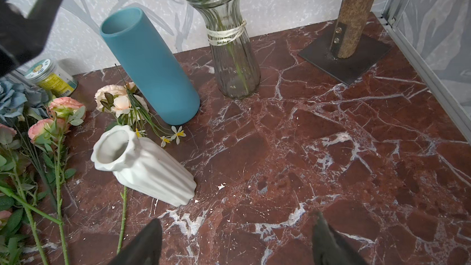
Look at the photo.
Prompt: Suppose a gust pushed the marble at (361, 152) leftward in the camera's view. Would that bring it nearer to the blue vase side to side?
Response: yes

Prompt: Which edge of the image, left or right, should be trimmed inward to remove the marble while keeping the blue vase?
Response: right

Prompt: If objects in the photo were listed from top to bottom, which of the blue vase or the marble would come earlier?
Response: the blue vase

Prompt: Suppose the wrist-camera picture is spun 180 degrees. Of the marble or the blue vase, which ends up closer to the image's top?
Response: the marble

